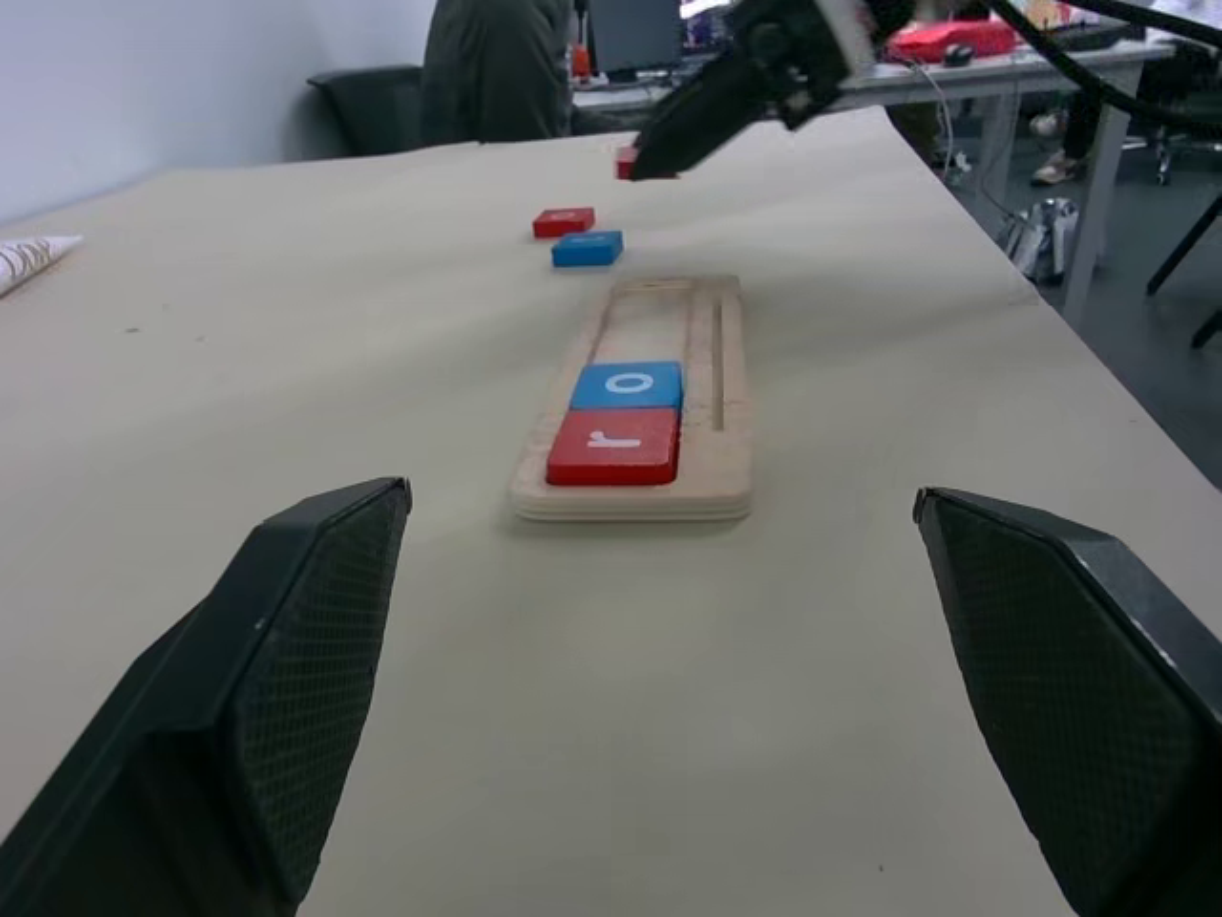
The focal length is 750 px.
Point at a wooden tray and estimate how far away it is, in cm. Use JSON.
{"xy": [684, 319], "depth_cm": 27.7}
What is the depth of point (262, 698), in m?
0.06
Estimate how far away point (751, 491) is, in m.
0.18
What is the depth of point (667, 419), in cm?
20.2
